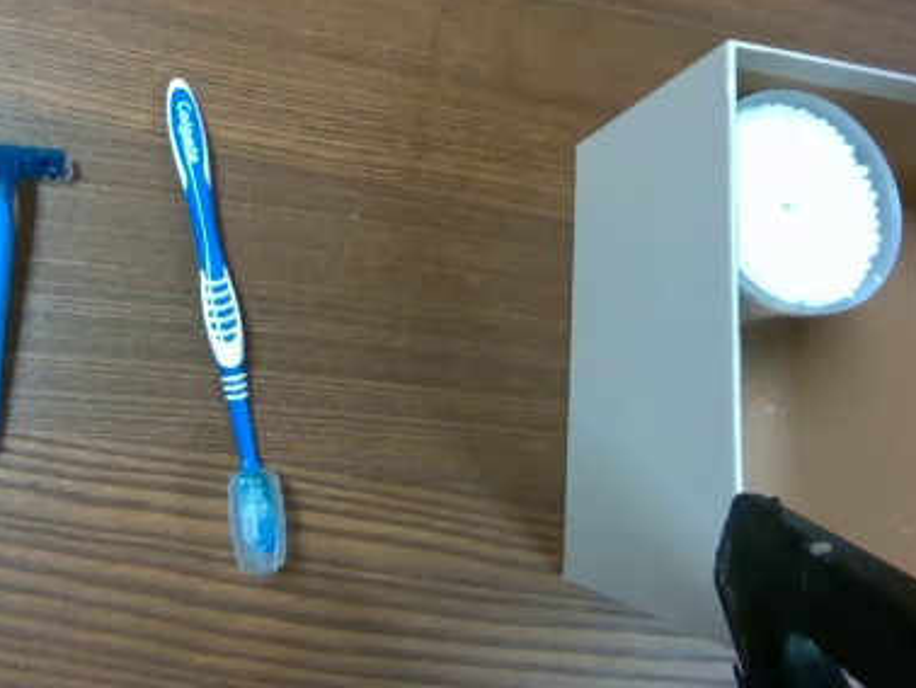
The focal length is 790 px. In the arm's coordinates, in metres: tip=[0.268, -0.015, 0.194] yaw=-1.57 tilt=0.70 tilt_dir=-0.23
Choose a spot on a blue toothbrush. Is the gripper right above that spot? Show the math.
Blue toothbrush: pixel (255, 495)
Going straight down, the gripper lands at: (237, 466)
Gap right in the image ~ 0.006 m
Gap up in the image ~ -0.010 m
Image right, in the arm's axes = (cos(yaw), sin(yaw)) = (cos(-1.57), sin(-1.57)) = (0.001, -1.000)
Image up, in the arm's axes = (-sin(yaw), cos(yaw)) = (1.000, 0.001)
Move = gap right * image right + gap up * image up = 0.006 * (0.001, -1.000) + (-0.010) * (1.000, 0.001) = (-0.010, -0.006) m
Target = tip + move = (0.268, -0.015) + (-0.010, -0.006) = (0.258, -0.021) m
Length of the move = sqrt((-0.010)**2 + (-0.006)**2) = 0.012 m
Lined up (within 0.02 m)? 0.012 < 0.02, so yes
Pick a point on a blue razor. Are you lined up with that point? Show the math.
Blue razor: pixel (13, 165)
Going straight down, the gripper lands at: (237, 466)
Gap right in the image ~ -0.086 m
Gap up in the image ~ 0.106 m
Image right, in the arm's axes = (cos(yaw), sin(yaw)) = (cos(-1.57), sin(-1.57)) = (0.001, -1.000)
Image up, in the arm's axes = (-sin(yaw), cos(yaw)) = (1.000, 0.001)
Move = gap right * image right + gap up * image up = -0.086 * (0.001, -1.000) + 0.106 * (1.000, 0.001) = (0.106, 0.086) m
Target = tip + move = (0.268, -0.015) + (0.106, 0.086) = (0.374, 0.071) m
Length of the move = sqrt(0.106**2 + 0.086**2) = 0.136 m
Lined up (within 0.02 m)? 0.136 >= 0.02, so no
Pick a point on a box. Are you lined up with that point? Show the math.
Box: pixel (912, 413)
Going straight down, the gripper lands at: (237, 466)
Gap right in the image ~ 0.307 m
Gap up in the image ~ 0.023 m
Image right, in the arm's axes = (cos(yaw), sin(yaw)) = (cos(-1.57), sin(-1.57)) = (0.001, -1.000)
Image up, in the arm's axes = (-sin(yaw), cos(yaw)) = (1.000, 0.001)
Move = gap right * image right + gap up * image up = 0.307 * (0.001, -1.000) + 0.023 * (1.000, 0.001) = (0.023, -0.307) m
Target = tip + move = (0.268, -0.015) + (0.023, -0.307) = (0.291, -0.322) m
Length of the move = sqrt(0.023**2 + (-0.307)**2) = 0.308 m
Lined up (within 0.02 m)? 0.308 >= 0.02, so no
